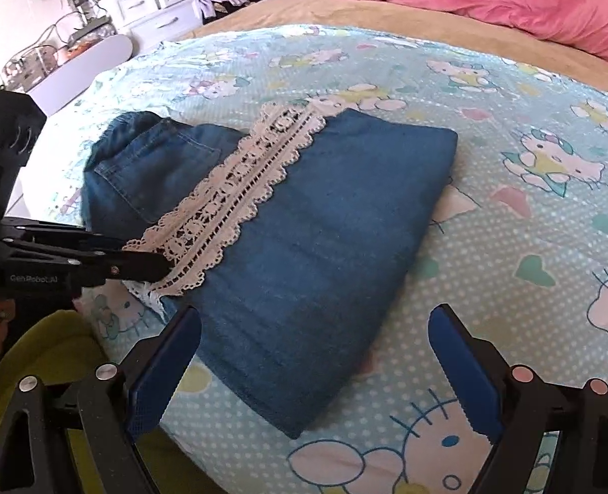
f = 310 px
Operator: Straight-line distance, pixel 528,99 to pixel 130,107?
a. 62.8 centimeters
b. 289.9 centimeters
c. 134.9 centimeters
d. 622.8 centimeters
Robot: a
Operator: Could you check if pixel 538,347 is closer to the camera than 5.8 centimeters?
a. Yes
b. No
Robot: b
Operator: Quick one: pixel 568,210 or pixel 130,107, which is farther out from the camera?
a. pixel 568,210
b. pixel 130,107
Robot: b
